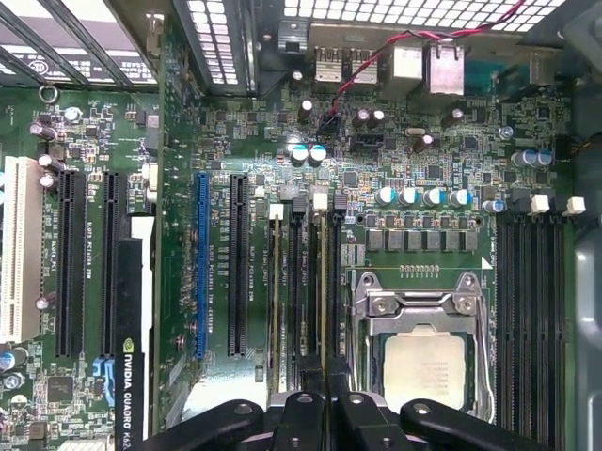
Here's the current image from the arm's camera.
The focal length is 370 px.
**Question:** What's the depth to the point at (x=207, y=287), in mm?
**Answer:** 189 millimeters

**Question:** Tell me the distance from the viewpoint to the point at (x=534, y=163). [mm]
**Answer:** 202 millimeters

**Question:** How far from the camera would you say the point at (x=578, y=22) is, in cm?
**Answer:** 15.5 centimeters

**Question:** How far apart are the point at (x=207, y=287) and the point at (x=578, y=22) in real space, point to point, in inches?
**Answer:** 8.0 inches

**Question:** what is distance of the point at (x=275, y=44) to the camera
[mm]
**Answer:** 175 millimeters

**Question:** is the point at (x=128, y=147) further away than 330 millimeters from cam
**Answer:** No

